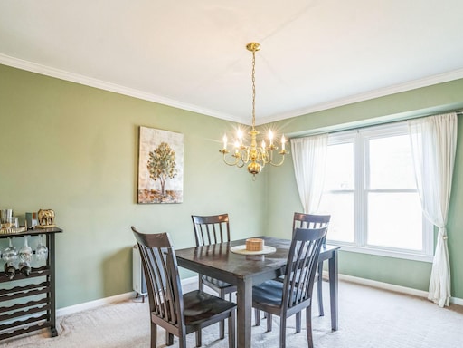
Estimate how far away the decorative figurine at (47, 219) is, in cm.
274.6
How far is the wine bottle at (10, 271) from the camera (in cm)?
247.7
